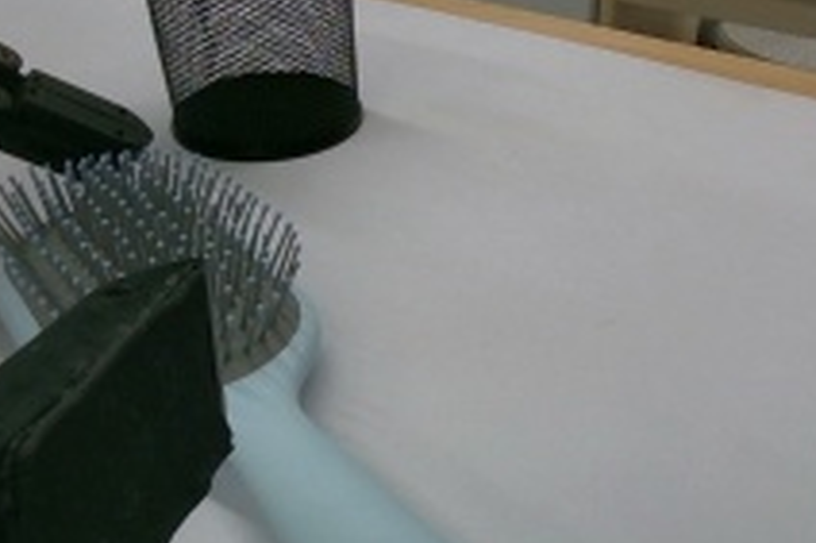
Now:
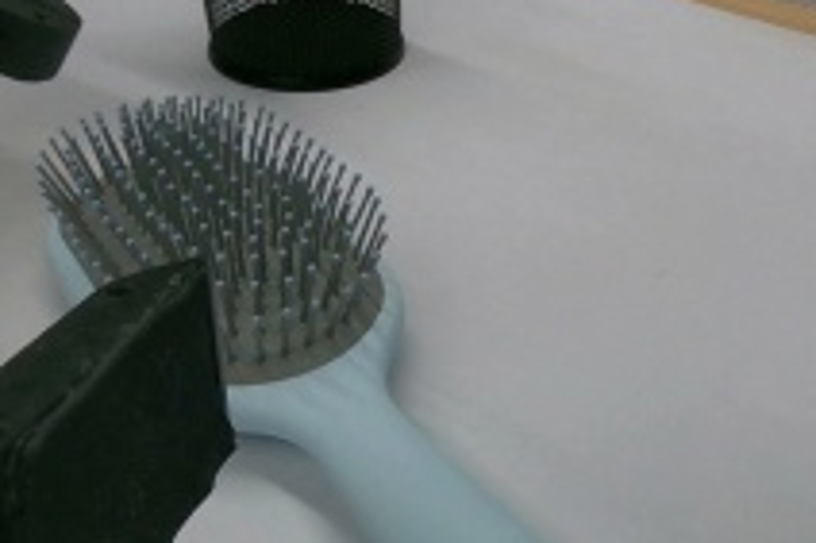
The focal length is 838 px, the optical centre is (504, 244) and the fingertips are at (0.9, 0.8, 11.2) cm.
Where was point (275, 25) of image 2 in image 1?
[234, 98]
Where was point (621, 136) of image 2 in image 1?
[575, 192]
